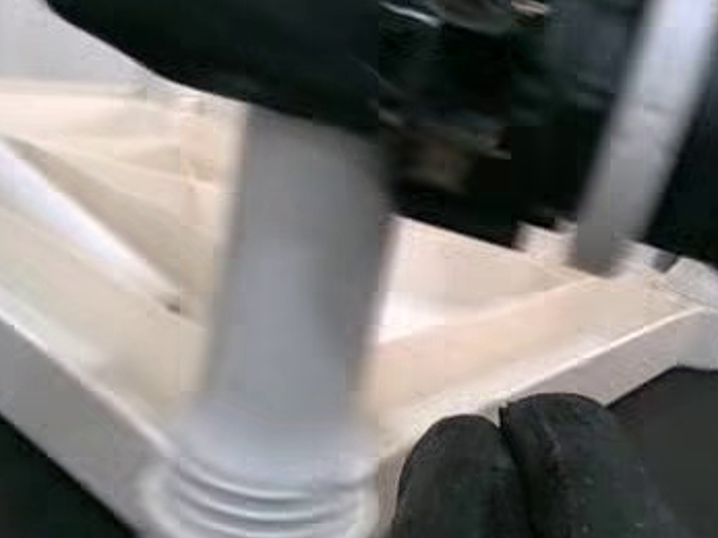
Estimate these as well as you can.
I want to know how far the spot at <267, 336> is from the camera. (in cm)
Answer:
18.4 cm
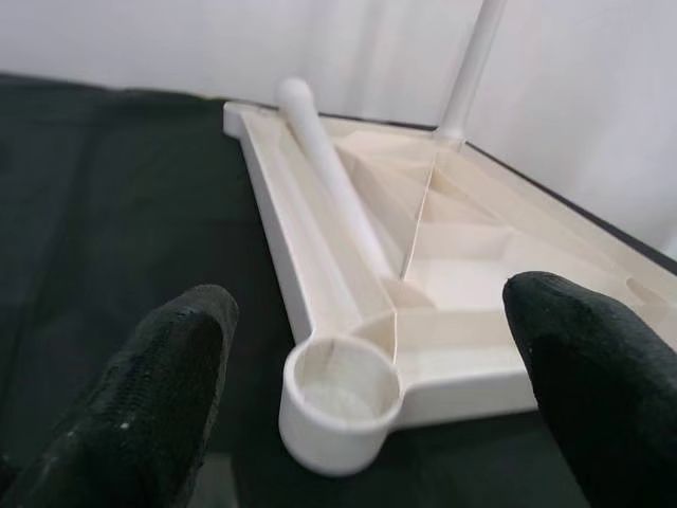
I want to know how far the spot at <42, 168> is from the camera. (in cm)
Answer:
34.5 cm
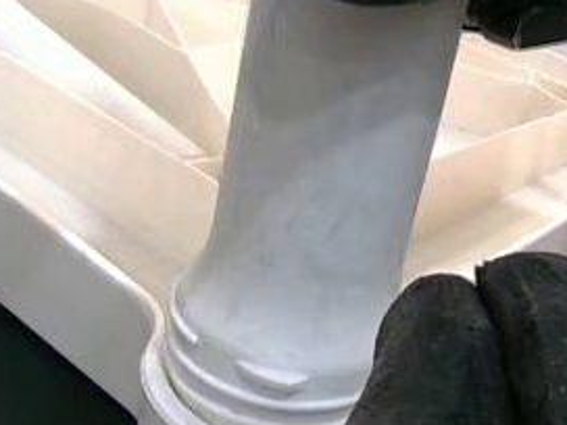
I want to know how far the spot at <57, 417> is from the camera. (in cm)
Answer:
20.7 cm
